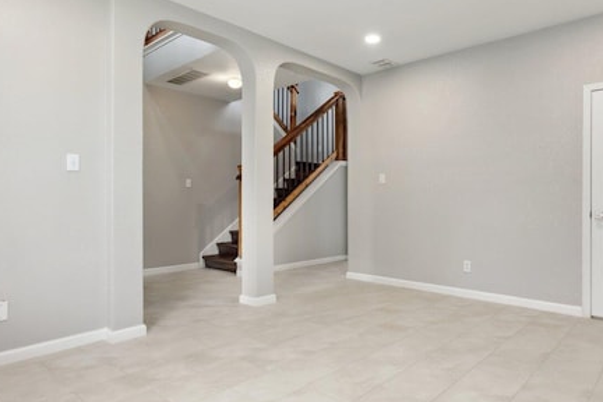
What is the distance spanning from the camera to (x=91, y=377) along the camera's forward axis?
2516 mm

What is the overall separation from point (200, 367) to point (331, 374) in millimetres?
820

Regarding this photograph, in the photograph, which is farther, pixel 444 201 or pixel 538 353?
pixel 444 201

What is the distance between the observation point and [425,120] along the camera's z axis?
4767 mm

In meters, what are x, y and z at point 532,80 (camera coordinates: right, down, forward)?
(2.23, -1.16, 3.94)

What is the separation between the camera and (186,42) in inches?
199

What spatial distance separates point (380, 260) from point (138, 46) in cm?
354

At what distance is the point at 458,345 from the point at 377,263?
230cm

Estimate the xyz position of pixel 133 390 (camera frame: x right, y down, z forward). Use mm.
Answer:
(-918, 1037, 2331)

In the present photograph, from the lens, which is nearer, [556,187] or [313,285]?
[556,187]

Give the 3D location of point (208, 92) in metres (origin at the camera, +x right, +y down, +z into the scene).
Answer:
(-1.39, -1.64, 6.38)

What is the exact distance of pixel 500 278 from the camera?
416cm

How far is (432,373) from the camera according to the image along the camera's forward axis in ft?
8.17

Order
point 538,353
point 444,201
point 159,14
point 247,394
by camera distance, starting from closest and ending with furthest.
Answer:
point 247,394 → point 538,353 → point 159,14 → point 444,201

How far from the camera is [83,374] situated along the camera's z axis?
256 cm

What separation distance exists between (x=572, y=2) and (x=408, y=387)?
326 centimetres

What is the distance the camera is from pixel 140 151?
330 cm

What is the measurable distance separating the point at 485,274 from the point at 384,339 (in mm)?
1757

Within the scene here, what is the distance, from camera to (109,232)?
10.4 ft

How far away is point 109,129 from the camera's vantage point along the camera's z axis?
124 inches

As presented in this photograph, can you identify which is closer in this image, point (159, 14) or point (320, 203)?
point (159, 14)

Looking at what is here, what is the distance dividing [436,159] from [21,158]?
3849mm

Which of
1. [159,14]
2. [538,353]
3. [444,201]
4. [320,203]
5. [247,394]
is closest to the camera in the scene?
[247,394]
